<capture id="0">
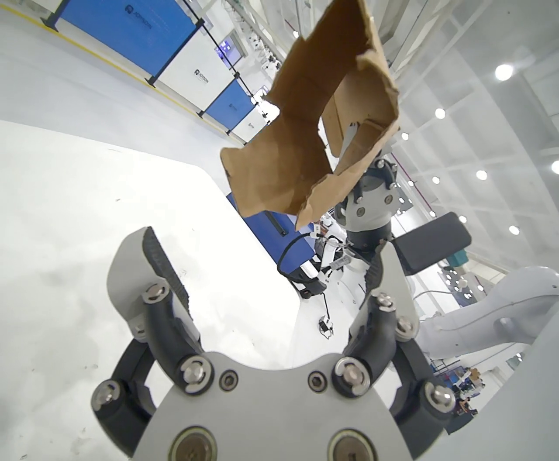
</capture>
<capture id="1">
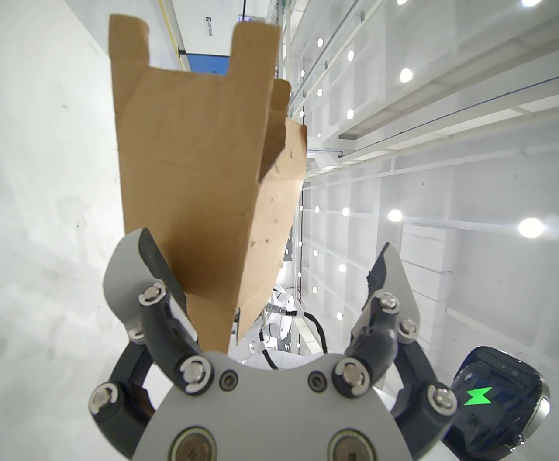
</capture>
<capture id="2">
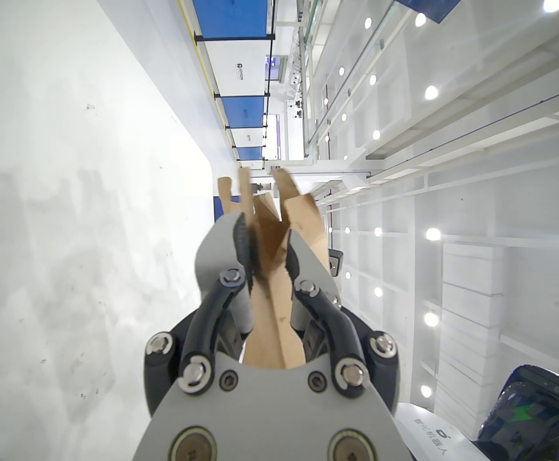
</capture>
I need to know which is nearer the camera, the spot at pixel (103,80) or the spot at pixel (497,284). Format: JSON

{"estimate": "spot at pixel (103,80)"}

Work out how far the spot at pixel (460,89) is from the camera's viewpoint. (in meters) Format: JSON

{"estimate_m": 2.60}

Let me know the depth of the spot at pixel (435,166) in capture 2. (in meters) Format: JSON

{"estimate_m": 3.31}

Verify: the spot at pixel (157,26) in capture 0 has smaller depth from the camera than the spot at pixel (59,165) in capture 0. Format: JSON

{"estimate": false}

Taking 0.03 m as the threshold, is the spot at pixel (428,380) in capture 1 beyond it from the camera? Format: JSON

{"estimate": true}

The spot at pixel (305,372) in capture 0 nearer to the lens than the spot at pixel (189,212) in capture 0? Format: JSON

{"estimate": true}

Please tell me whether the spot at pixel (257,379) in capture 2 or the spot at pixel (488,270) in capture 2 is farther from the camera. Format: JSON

{"estimate": "spot at pixel (488,270) in capture 2"}

